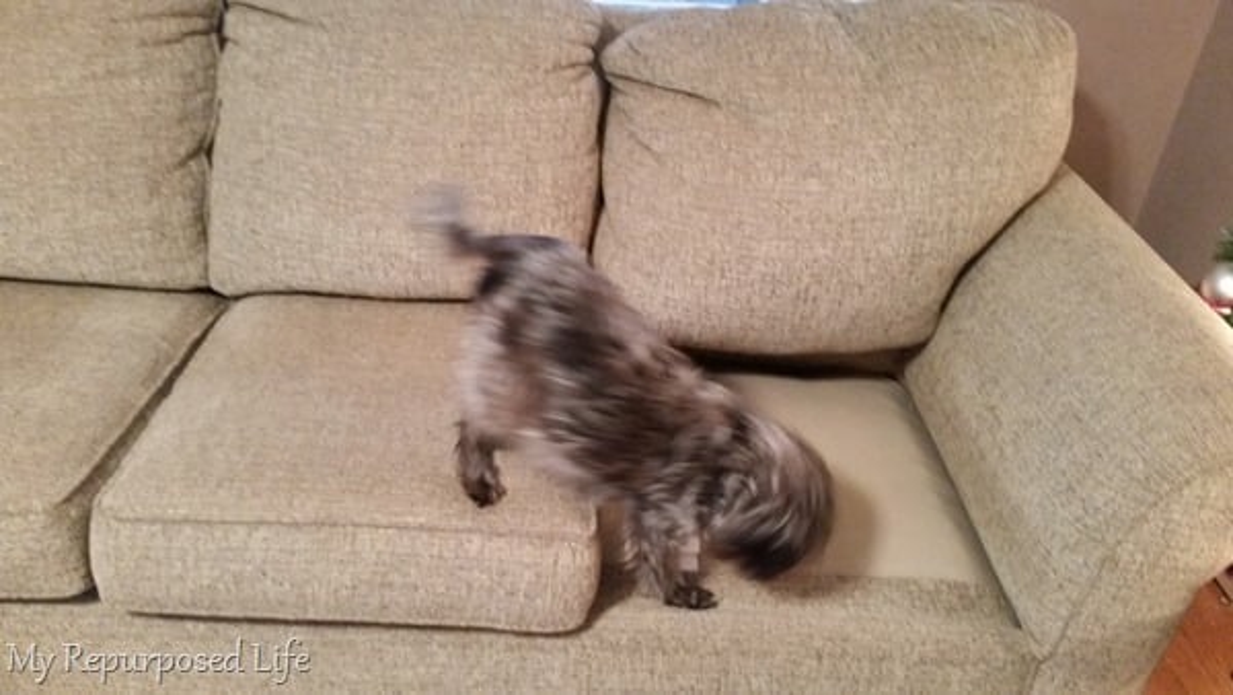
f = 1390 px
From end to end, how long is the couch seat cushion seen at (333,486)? roughly 0.58 meters
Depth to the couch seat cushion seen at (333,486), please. roughly 1.71 meters
